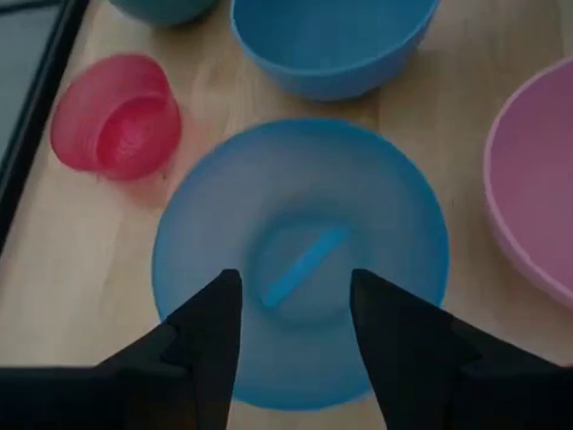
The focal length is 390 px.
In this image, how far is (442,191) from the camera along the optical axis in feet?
0.914

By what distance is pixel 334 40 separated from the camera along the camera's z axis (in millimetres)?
339

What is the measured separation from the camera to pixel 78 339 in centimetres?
30.4

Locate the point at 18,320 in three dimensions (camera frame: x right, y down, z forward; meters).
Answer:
(-0.235, 0.093, 0.323)

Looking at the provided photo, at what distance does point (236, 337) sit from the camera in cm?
9.3

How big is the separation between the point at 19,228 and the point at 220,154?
242 mm

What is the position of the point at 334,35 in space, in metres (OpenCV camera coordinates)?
(0.042, -0.157, 0.340)

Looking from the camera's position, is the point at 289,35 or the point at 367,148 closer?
the point at 367,148

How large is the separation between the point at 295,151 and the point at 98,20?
0.340 metres

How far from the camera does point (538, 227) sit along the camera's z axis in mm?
257

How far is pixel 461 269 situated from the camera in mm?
259

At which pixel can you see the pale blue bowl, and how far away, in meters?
(300, 259), 0.277 meters

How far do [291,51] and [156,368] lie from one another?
1.065 feet

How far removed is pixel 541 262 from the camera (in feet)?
0.818

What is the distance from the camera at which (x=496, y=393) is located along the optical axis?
52 mm

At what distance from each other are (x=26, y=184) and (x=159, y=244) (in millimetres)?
232

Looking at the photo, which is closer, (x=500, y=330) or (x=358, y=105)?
(x=500, y=330)

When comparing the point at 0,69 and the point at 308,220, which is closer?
the point at 308,220
